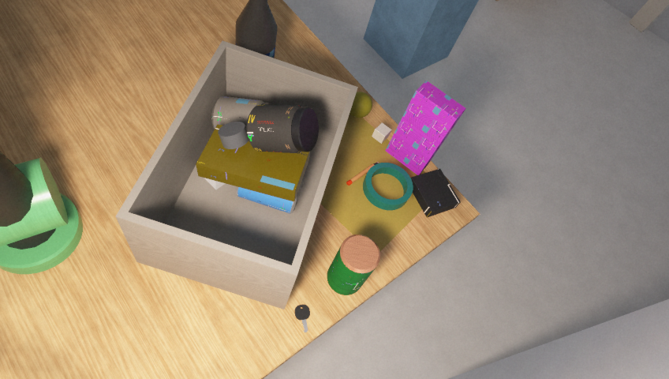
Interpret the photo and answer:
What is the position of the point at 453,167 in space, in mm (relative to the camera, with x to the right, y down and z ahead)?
(508, -93, 1936)

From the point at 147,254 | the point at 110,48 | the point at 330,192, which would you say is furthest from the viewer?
the point at 110,48

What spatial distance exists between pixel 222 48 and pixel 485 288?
4.290 feet

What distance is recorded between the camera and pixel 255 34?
31.84 inches

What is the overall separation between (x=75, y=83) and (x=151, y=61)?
15.5cm

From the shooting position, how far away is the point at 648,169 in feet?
7.127

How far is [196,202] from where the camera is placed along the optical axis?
83.1 centimetres

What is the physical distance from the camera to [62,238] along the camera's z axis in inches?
28.37

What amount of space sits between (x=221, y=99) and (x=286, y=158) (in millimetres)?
186

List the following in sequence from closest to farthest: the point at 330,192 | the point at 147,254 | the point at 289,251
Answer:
the point at 147,254
the point at 289,251
the point at 330,192

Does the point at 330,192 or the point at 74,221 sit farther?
the point at 330,192

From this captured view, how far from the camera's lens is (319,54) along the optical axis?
3.588 ft

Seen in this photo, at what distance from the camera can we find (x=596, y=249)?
1.870m

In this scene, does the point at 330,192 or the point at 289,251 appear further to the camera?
the point at 330,192

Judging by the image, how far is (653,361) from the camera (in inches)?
22.53

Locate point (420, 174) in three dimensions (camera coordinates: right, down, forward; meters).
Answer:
(0.179, -0.030, 0.937)

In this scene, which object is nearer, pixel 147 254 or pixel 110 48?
pixel 147 254

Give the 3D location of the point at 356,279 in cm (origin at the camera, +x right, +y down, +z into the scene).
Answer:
(3.6, 14.4, 72.5)

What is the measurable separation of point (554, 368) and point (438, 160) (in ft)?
3.977

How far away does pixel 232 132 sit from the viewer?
75.4 cm

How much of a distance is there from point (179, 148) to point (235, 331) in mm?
313

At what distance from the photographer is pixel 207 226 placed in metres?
0.812
